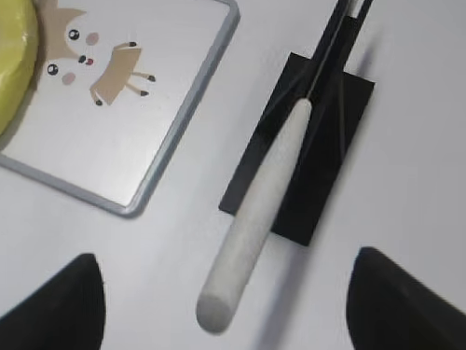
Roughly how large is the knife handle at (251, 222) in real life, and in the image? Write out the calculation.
Real size ≈ 12.9 cm
Edge pixels: (206, 330), (305, 98)
Size in pixels = √((305 − 206)² + (330 − 98)²) = 252 px
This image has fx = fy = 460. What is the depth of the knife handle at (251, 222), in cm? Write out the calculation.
Depth = focal length × real size ÷ size in pixels = 460 × 12.9 ÷ 252 = 23.5 cm
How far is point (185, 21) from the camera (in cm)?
40.4
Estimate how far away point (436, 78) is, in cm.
39.0
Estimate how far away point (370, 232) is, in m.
0.358
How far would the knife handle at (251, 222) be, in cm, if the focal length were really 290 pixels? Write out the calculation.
Depth = focal length × real size ÷ size in pixels = 290 × 12.9 ÷ 252 = 14.8 cm
